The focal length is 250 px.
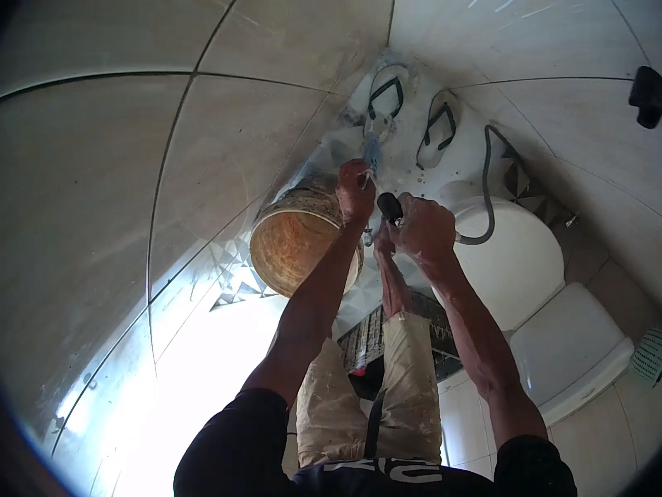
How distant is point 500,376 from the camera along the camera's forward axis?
272 millimetres

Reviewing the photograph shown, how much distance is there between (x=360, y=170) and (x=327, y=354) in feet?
1.680

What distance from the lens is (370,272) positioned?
1115mm

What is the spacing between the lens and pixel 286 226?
3.036 ft

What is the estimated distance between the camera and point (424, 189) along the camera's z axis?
0.852m

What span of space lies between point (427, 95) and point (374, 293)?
0.876m

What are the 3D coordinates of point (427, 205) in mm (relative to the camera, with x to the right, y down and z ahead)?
(134, -58, 330)

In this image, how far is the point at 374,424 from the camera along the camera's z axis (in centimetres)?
43.0

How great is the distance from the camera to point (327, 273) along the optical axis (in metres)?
0.401

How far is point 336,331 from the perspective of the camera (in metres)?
1.347

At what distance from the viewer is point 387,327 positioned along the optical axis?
636 mm

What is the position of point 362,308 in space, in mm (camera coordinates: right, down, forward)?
(152, 296, 1221)

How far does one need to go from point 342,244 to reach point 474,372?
1.007 ft

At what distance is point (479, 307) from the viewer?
0.317 m

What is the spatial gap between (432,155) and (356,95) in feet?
1.088

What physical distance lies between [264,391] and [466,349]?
27.8 centimetres

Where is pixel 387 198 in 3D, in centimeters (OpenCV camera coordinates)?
(8.7, -7.6, 38.2)
